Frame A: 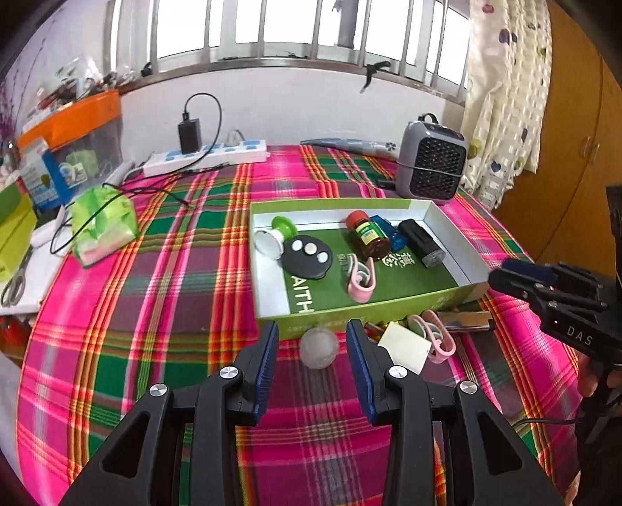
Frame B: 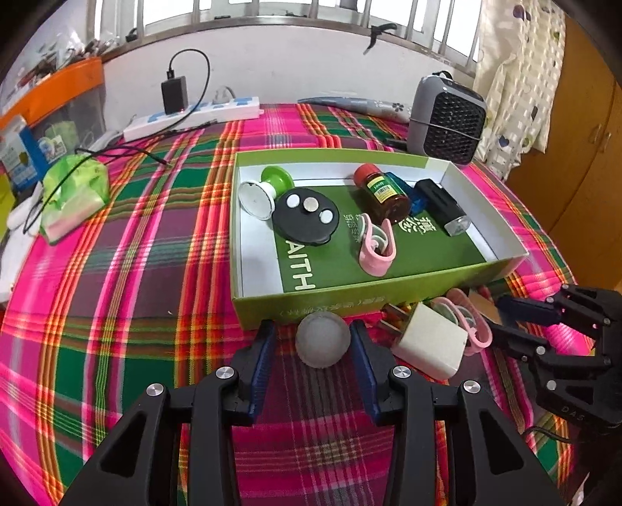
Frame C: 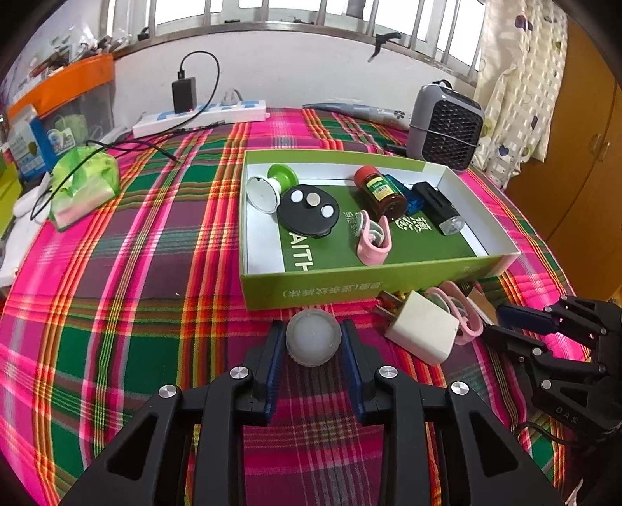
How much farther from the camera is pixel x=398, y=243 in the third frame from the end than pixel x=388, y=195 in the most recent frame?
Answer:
7.0 cm
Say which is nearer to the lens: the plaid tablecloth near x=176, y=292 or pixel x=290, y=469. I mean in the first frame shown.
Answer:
Pixel x=290, y=469
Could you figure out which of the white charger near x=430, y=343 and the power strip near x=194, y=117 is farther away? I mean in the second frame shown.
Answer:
The power strip
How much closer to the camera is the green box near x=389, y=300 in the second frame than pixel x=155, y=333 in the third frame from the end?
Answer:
3.4 cm
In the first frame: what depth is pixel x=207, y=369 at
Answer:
15.3 cm
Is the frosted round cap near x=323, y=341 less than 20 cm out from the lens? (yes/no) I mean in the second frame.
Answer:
Yes
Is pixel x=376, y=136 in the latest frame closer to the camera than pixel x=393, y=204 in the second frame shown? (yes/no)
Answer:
No
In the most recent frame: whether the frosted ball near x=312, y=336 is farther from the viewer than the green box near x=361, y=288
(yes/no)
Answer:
No
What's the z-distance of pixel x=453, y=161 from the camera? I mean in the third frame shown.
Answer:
28.4 cm
